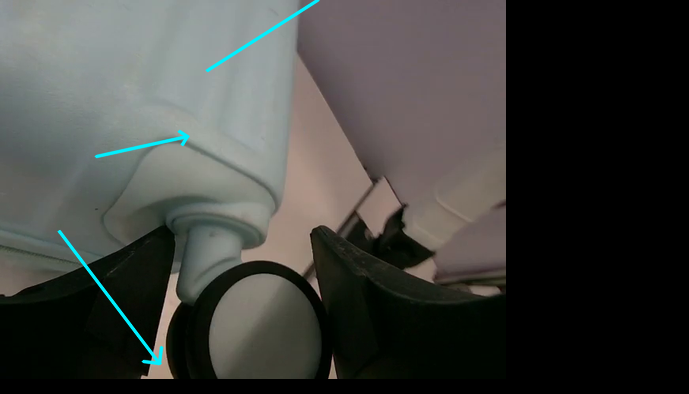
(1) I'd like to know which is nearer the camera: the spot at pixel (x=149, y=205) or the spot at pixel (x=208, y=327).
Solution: The spot at pixel (x=208, y=327).
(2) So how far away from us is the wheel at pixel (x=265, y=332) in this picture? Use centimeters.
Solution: 10.2 cm.
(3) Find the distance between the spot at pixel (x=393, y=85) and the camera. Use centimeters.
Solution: 65.7 cm.
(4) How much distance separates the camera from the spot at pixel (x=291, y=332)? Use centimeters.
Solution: 10.5 cm.
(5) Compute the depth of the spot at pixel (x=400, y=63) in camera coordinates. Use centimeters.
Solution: 63.3 cm.
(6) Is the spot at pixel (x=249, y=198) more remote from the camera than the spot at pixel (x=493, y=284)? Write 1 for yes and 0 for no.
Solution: 0
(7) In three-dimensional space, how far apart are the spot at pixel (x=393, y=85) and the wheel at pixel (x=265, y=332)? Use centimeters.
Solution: 68.8 cm.
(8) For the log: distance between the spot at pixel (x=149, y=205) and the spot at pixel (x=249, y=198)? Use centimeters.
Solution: 4.2 cm.
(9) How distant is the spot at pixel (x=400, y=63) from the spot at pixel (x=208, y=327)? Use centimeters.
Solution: 69.6 cm.
